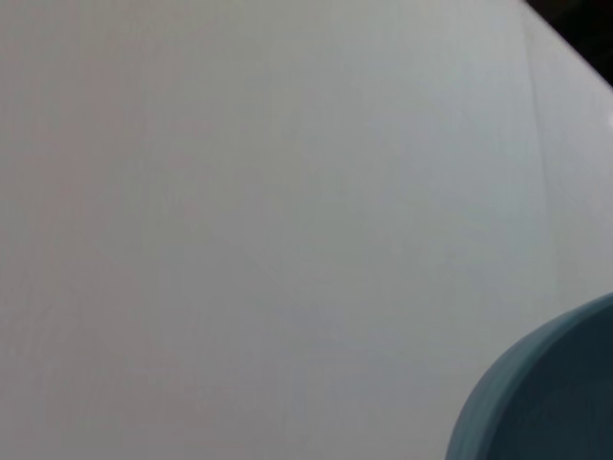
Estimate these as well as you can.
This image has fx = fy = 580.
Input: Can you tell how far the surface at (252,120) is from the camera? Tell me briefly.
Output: About 28.5 inches from the camera.
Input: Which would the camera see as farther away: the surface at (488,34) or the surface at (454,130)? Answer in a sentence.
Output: The surface at (488,34) is further.
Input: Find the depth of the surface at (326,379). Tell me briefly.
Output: Looks like 25.2 inches.
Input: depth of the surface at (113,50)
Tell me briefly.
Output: About 24.9 inches from the camera.
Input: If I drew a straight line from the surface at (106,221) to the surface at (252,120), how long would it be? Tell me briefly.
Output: ~9.9 inches
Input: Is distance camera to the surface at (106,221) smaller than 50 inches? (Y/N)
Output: Y
